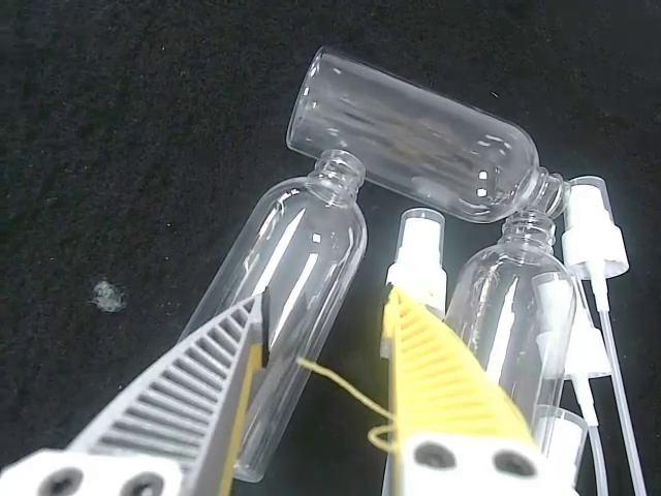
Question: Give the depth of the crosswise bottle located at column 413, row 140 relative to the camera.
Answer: The crosswise bottle located at column 413, row 140 sits about 173 mm away.

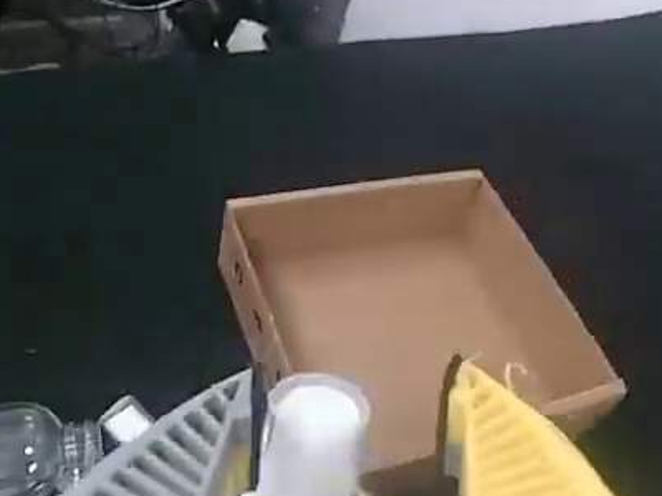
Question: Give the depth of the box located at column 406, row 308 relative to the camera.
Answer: The box located at column 406, row 308 sits about 440 mm away.

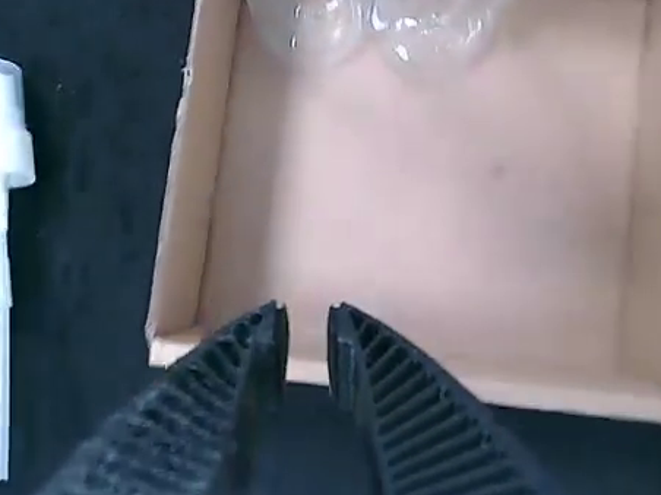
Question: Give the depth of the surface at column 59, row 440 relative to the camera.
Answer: The surface at column 59, row 440 sits about 232 mm away.

